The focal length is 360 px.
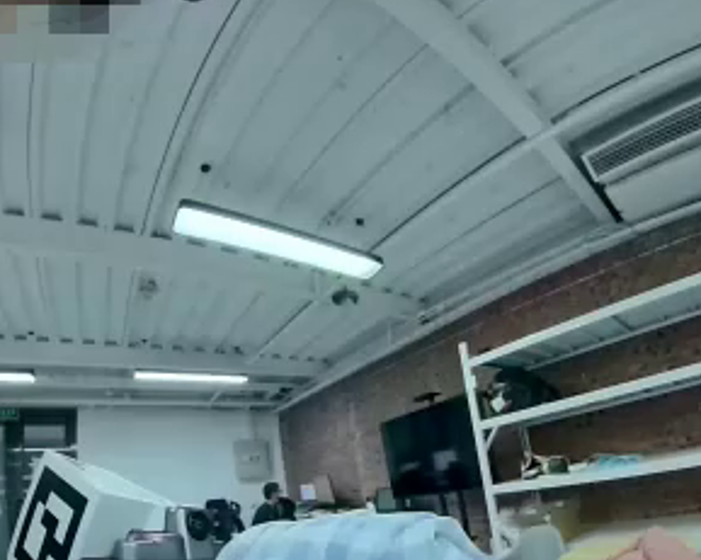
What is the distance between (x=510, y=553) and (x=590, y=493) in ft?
2.69

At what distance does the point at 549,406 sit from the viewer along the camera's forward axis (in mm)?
1704

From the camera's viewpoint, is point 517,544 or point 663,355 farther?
point 663,355

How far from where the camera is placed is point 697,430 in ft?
4.55

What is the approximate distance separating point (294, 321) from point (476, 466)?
228.8 centimetres

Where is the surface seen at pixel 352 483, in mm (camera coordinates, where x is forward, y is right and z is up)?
(4067, -94, -2403)

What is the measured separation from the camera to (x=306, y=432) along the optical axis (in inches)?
206.14

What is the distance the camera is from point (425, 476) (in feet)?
8.49

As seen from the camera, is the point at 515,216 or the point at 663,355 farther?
the point at 515,216

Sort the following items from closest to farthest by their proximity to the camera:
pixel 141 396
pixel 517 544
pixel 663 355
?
pixel 517 544 → pixel 663 355 → pixel 141 396

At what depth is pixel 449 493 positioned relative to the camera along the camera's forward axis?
7.789ft

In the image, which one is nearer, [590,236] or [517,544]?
[517,544]

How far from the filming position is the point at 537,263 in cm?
261.8

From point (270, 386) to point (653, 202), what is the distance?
5.32 m

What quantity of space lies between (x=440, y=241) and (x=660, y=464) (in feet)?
7.40

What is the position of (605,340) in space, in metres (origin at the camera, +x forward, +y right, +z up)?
(2.038, 1.663, -0.315)

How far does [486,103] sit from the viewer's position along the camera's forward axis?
6.044 ft

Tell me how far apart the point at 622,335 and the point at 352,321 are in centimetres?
279.4

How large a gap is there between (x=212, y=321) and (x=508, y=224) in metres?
2.90

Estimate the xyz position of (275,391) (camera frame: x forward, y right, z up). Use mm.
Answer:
(5799, -1230, -1669)

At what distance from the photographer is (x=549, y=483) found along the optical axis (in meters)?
1.59

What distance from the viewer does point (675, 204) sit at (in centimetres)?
184.3

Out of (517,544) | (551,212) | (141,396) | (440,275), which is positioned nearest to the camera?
(517,544)
